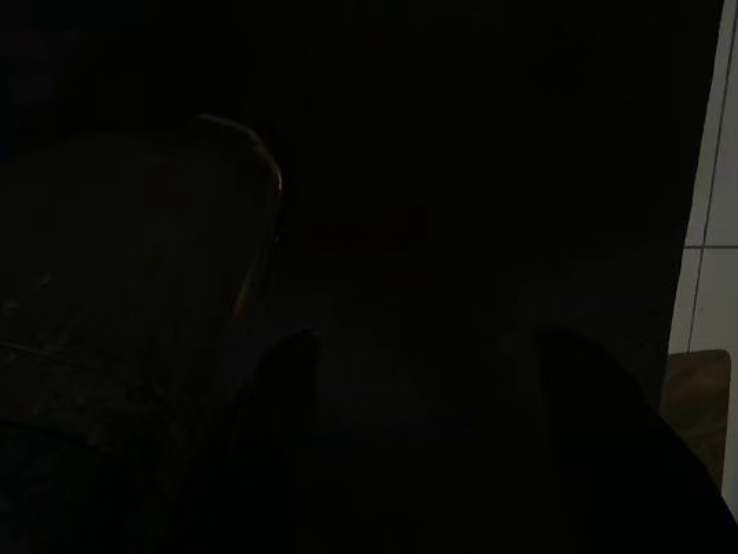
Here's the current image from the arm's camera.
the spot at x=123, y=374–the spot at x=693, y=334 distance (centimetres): 98.7
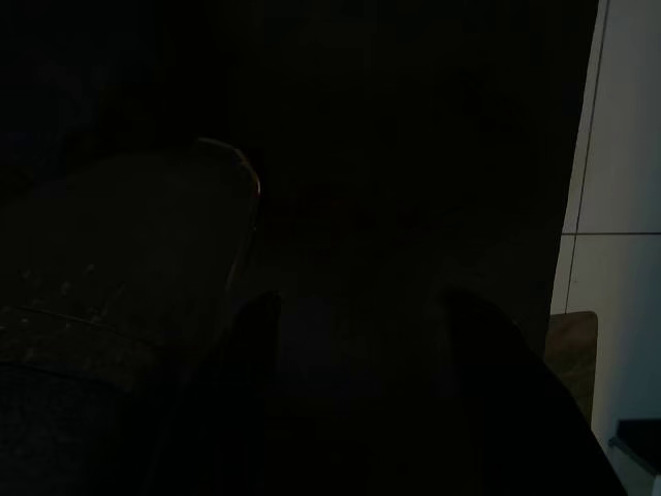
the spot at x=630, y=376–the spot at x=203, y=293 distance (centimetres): 116.7
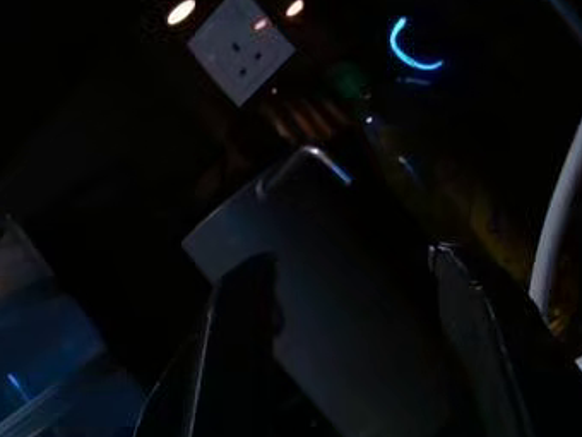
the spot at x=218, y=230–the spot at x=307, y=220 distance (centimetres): 7.2
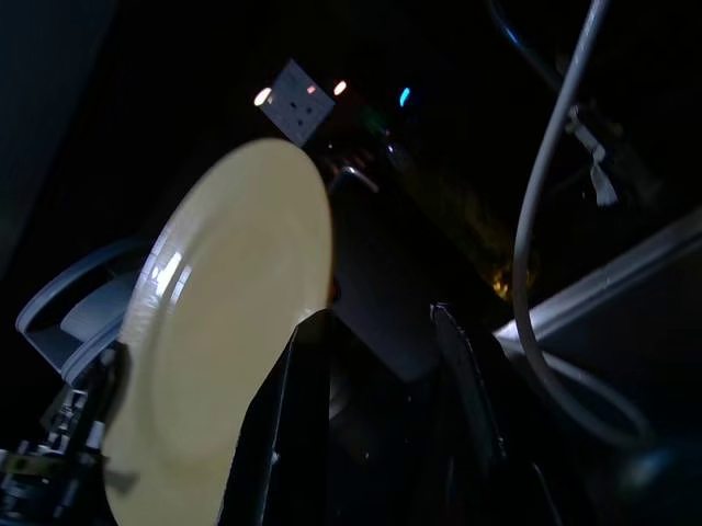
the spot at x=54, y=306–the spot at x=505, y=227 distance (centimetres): 62.3
